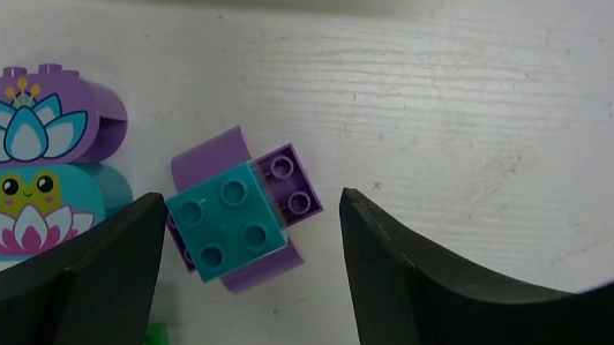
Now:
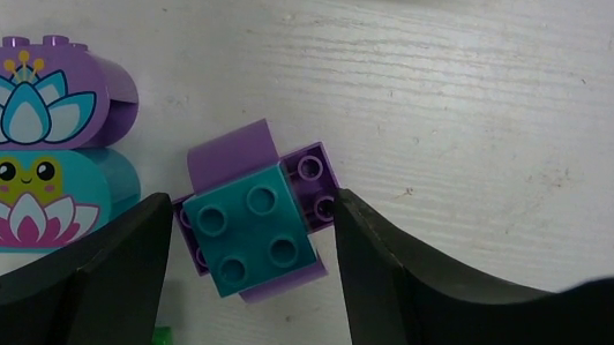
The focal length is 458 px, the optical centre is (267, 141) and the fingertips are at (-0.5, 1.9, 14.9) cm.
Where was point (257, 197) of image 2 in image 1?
[229, 190]
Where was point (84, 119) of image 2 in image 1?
[78, 135]
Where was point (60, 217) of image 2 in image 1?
[59, 225]
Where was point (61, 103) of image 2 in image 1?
[57, 122]
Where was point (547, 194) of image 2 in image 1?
[504, 179]
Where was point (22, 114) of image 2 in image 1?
[22, 135]
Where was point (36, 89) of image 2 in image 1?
[34, 112]
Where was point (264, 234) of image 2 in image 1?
[237, 223]
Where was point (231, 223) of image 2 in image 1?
[208, 214]
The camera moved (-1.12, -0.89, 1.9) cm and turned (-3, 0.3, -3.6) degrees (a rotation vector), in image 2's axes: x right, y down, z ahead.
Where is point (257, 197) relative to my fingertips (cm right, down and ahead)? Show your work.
Match in image 1: (229, 190)
Lens distortion: small
Without the rotation = (229, 190) rotated by (3, -0.3, 3.6) degrees = (225, 163)
Parallax in y = 163 - 197 = -34 px
Pixels from centre = 163 - 141 = 22 px
Depth = (focal length * move down - pixels from centre * move ahead) / parallax = (458 * (-0.89) - 22 * 1.9) / (-34) = (-407.62 - 41.8) / (-34) = -449.42 / (-34) = 13.2 cm
Right of the camera = (x - centre x) * depth / focal length = (257 - 267) * 13.2 / 458 = -0.3 cm
Down from the camera = (y - centre y) * depth / focal length = (197 - 141) * 13.2 / 458 = 1.6 cm
Offset = (right, down, depth) - fingertips = (-0.3, 1.6, 13.2) - (-0.5, 1.9, 14.9) = (0.2, -0.3, -1.7) cm
Is that point where the fingertips would close? maybe
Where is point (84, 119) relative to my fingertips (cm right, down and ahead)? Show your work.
Match in image 1: (78, 135)
Lens distortion: small
Without the rotation = (78, 135) rotated by (3, -0.3, 3.6) degrees = (76, 99)
Parallax in y = 99 - 119 = -20 px
Pixels from centre = 99 - 141 = -42 px
Depth = (focal length * move down - pixels from centre * move ahead) / parallax = (458 * (-0.89) - (-42) * 1.9) / (-20) = (-407.62 - (-79.8)) / (-20) = -327.82 / (-20) = 16.4 cm
Right of the camera = (x - centre x) * depth / focal length = (84 - 267) * 16.4 / 458 = -6.6 cm
Down from the camera = (y - centre y) * depth / focal length = (119 - 141) * 16.4 / 458 = -0.8 cm
Offset = (right, down, depth) - fingertips = (-6.6, -0.8, 16.4) - (-0.5, 1.9, 14.9) = (-6.1, -2.7, 1.5) cm
Is that point where the fingertips would close? no
